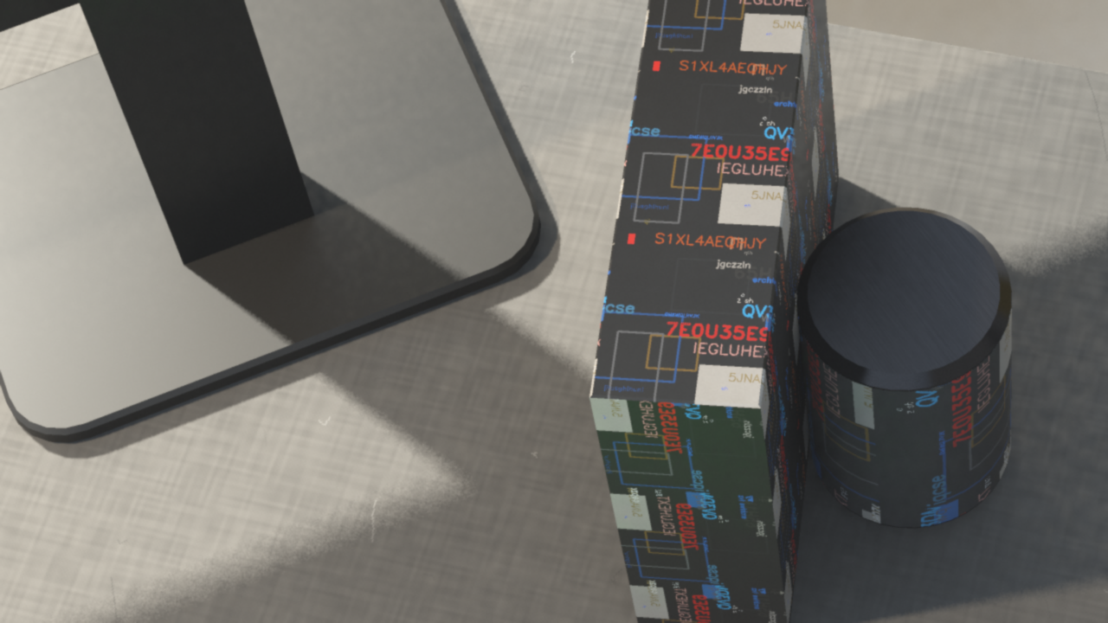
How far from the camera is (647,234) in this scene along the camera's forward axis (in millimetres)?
1087

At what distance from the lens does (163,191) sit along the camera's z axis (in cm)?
125.0

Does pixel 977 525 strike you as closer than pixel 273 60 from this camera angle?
Yes

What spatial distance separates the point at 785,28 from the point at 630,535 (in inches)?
7.18

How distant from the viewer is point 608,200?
1297mm

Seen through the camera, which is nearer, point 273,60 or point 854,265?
point 854,265

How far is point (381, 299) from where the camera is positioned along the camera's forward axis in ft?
4.178

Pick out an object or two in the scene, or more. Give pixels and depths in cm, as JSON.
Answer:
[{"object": "can", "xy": [907, 365], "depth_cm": 111.7}]

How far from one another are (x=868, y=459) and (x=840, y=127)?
186 mm

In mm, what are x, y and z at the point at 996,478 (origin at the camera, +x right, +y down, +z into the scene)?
(162, 61, 1204)

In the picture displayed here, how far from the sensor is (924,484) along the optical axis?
1174mm

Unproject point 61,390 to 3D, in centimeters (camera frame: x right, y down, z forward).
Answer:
(-19.0, 3.1, 126.9)

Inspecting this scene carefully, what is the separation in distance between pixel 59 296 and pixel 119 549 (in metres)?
0.113

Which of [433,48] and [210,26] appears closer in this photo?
[210,26]

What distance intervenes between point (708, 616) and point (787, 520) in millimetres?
53

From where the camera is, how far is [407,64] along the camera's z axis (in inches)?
52.38

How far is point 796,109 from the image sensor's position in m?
1.109

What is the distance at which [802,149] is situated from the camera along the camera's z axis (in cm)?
113.5
